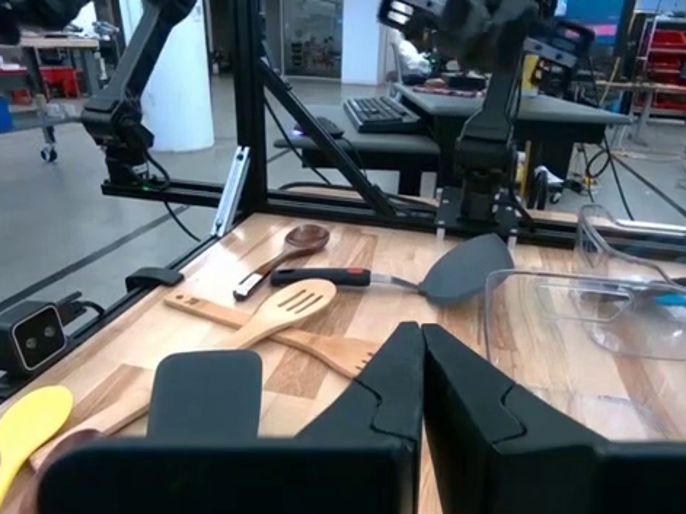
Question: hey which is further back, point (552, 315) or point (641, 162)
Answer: Point (641, 162)

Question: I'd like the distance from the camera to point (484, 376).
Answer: 75 millimetres

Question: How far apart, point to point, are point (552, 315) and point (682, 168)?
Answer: 5544 millimetres

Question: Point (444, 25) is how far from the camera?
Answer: 399 millimetres

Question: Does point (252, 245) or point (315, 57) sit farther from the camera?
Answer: Point (315, 57)

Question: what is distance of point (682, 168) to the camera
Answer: 4791 millimetres

